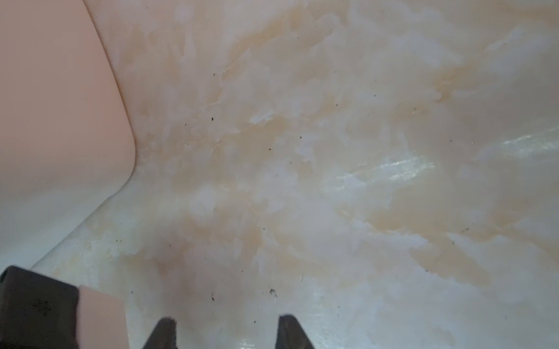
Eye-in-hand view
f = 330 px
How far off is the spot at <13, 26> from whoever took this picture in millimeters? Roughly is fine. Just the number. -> 181
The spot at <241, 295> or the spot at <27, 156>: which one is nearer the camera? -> spot at <27, 156>
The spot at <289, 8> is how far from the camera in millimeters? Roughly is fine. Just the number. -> 185
